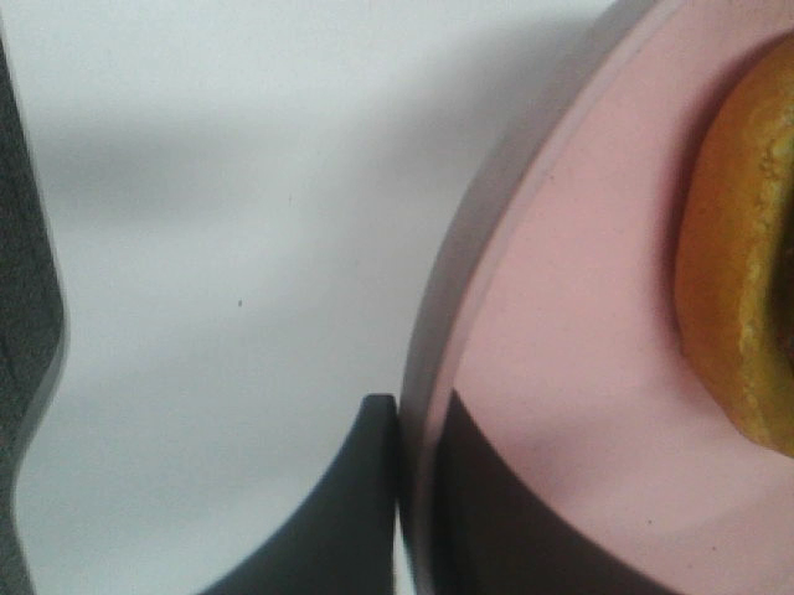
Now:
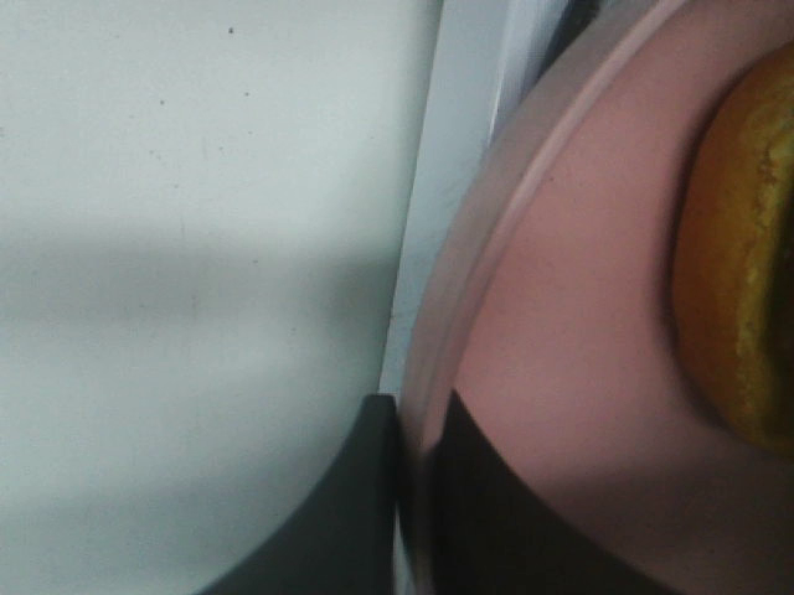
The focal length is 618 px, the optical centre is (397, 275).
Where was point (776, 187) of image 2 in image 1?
moved
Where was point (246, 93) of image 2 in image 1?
out of view
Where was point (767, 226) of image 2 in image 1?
moved
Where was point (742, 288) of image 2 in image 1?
moved
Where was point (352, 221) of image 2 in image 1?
out of view
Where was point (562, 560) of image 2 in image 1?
on the gripper
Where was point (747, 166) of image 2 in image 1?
moved
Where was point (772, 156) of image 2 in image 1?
moved
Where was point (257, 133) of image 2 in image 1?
out of view
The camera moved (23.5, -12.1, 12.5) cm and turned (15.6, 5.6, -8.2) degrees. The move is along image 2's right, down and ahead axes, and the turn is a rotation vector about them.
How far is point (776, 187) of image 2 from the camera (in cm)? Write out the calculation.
Match in image 1: it moved, so can't triangulate
Depth: about 10.9 cm
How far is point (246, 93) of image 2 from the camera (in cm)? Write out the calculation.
Match in image 1: out of view, so can't triangulate
Depth: about 15.5 cm
